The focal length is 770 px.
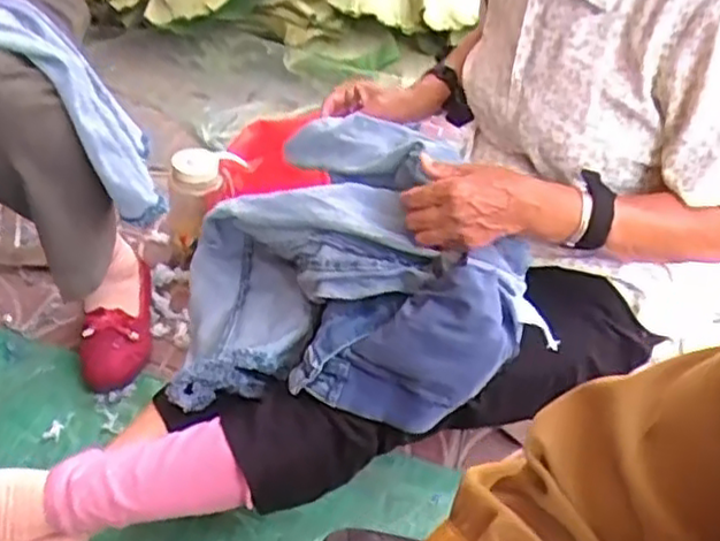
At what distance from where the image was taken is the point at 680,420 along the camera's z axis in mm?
255

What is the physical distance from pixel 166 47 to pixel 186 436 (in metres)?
1.021

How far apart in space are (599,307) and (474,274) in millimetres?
204

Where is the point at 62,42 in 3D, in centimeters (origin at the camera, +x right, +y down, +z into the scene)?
(-31.6, -24.3, 81.6)

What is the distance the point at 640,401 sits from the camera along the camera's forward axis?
0.272 metres

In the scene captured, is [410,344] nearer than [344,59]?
Yes

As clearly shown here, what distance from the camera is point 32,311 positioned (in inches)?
42.73

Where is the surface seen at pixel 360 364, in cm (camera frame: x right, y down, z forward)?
(0.1, 8.8, 71.6)

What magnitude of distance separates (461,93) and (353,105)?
0.135 meters

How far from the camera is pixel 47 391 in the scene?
38.80 inches

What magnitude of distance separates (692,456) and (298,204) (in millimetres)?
576

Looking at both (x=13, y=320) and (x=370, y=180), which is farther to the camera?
(x=13, y=320)

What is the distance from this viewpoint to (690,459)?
24.3 centimetres

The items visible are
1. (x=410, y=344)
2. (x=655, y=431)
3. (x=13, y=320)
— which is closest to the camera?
(x=655, y=431)

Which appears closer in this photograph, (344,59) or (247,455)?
(247,455)

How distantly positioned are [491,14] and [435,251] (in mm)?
270

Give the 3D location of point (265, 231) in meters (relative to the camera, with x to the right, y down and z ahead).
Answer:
(-0.100, -0.041, 0.807)

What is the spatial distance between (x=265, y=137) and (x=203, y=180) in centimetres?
19.1

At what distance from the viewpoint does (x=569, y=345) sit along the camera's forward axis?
30.83 inches

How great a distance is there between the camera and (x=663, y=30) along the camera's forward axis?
66.2cm

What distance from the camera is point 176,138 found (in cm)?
138.8

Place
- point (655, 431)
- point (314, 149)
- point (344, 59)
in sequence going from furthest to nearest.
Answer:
1. point (344, 59)
2. point (314, 149)
3. point (655, 431)

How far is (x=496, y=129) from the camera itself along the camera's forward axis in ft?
2.697
